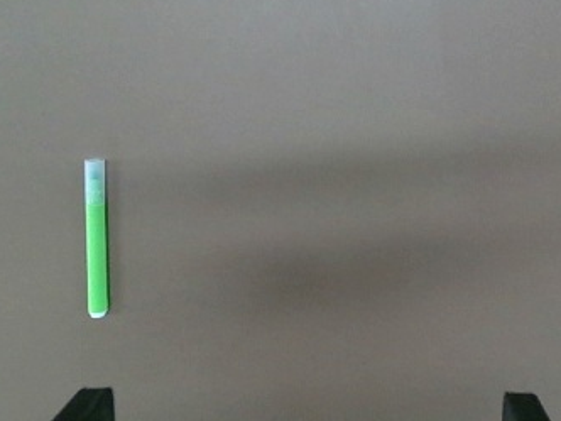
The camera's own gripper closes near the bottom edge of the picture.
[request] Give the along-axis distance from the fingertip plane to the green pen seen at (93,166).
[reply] approximately 35.9 centimeters
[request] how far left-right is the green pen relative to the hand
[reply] 19.6 centimeters left
